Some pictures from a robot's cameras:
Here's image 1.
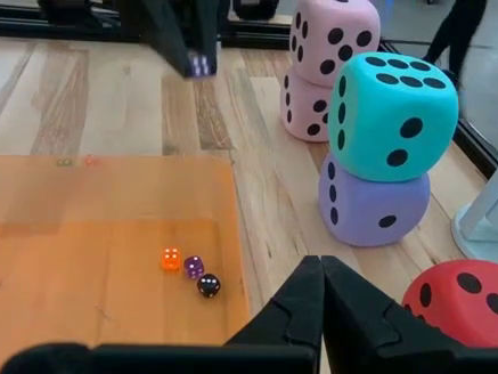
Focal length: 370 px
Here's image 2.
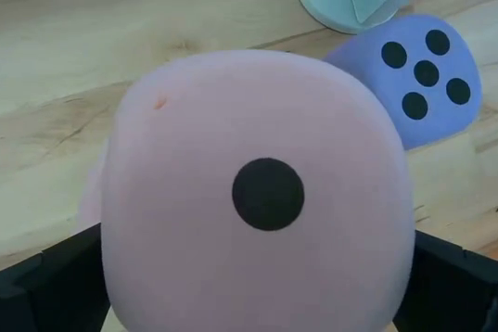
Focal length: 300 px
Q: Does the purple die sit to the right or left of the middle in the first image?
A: right
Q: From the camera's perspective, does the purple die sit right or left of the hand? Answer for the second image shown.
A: right
